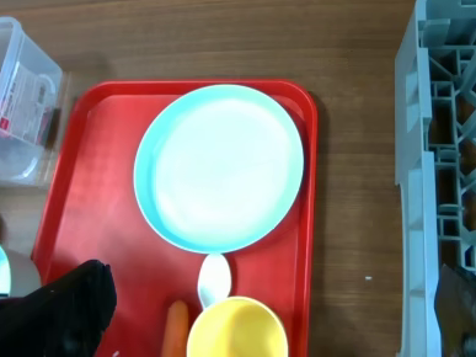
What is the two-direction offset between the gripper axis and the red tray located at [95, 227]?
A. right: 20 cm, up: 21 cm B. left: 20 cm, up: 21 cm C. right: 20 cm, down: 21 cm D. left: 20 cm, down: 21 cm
D
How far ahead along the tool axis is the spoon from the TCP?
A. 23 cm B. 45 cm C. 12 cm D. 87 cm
A
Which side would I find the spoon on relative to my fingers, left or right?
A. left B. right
A
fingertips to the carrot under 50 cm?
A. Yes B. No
A
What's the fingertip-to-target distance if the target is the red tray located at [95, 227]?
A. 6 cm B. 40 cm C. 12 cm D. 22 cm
B
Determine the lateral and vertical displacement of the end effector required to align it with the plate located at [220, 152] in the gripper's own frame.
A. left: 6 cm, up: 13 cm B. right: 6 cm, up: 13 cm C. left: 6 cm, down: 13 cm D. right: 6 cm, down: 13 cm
C
